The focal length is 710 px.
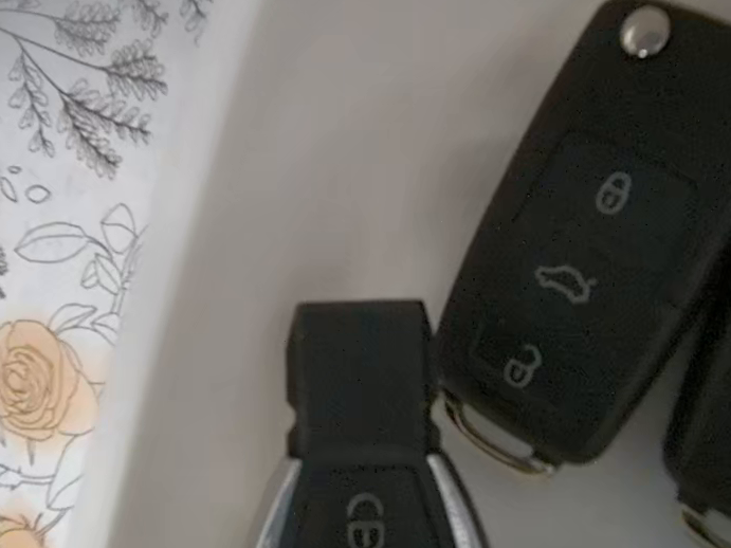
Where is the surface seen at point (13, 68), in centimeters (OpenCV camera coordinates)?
(-8.2, -4.4, 16.9)

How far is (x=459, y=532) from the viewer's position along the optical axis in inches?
3.44

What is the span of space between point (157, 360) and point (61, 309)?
98 mm

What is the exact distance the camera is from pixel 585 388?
4.13 inches

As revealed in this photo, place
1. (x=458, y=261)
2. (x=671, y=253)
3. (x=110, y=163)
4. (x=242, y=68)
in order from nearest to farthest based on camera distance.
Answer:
1. (x=242, y=68)
2. (x=671, y=253)
3. (x=458, y=261)
4. (x=110, y=163)

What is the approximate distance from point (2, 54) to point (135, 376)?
0.406ft

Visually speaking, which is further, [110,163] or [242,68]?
[110,163]

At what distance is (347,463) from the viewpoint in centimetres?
8.8

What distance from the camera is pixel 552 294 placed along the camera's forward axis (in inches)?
4.19

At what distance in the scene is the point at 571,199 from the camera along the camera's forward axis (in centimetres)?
10.6

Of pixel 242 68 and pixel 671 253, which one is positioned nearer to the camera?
pixel 242 68

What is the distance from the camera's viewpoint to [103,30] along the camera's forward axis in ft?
0.525

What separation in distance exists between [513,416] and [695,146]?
0.045 meters

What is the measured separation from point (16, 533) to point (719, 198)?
165mm

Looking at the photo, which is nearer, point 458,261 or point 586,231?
point 586,231

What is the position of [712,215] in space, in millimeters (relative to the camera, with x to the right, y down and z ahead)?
(48, -7, 99)

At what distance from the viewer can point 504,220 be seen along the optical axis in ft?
0.363

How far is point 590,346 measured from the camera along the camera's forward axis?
10.4 centimetres

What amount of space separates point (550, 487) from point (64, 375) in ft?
0.364

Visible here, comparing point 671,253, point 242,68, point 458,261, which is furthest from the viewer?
point 458,261

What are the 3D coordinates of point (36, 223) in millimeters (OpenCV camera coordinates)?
(-76, -10, 167)

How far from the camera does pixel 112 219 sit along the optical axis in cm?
15.9
